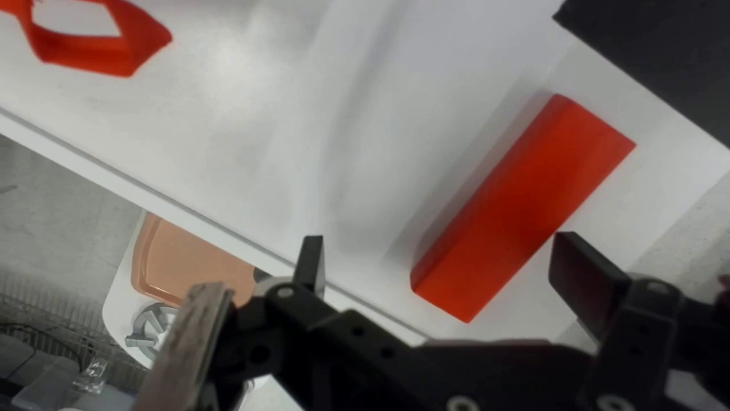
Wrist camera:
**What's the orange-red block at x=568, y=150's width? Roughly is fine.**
Just about 3 centimeters.

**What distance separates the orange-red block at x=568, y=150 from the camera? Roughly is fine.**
I'd say 15 centimeters.

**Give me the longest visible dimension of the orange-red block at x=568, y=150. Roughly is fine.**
It's about 9 centimeters long.

